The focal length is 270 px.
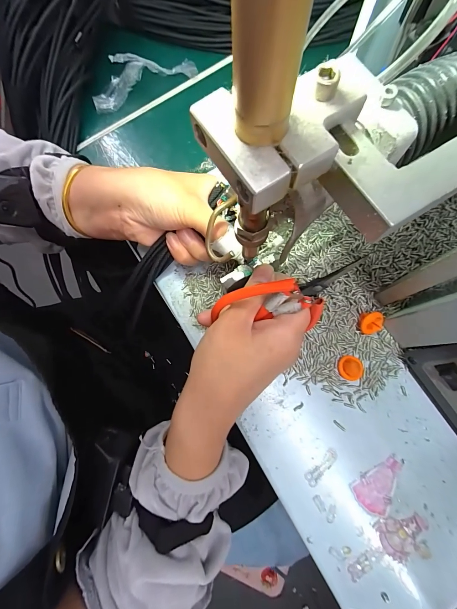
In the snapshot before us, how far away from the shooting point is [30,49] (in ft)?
0.91

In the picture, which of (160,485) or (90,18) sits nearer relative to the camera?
(160,485)

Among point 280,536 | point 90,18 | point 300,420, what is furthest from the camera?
point 280,536

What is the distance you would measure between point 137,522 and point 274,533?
0.32 metres

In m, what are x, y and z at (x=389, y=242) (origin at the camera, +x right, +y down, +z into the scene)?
(0.146, -0.056, 0.245)

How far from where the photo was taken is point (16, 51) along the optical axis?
0.28 metres

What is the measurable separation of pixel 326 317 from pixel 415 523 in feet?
0.54

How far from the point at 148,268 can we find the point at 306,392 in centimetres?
16.9

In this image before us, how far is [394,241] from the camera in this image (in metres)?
0.24

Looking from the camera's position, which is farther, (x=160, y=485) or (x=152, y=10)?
(x=152, y=10)

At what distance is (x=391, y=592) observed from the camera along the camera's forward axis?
7.48 inches

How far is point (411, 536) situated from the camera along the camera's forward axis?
19.8 centimetres

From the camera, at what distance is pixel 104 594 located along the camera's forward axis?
0.19 metres

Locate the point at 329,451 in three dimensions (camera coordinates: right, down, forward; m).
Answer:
(0.080, 0.116, 0.213)

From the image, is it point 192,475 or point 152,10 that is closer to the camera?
point 192,475

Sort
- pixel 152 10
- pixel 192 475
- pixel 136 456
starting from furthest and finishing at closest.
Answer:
1. pixel 152 10
2. pixel 136 456
3. pixel 192 475

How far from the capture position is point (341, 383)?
0.22 meters

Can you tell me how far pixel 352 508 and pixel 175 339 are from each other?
304mm

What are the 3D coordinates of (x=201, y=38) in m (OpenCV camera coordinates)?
(-0.032, -0.310, 0.315)

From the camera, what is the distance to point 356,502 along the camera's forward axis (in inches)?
8.07

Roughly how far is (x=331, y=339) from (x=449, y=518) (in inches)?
5.97

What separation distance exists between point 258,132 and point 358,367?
0.19 meters

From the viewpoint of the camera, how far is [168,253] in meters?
0.23
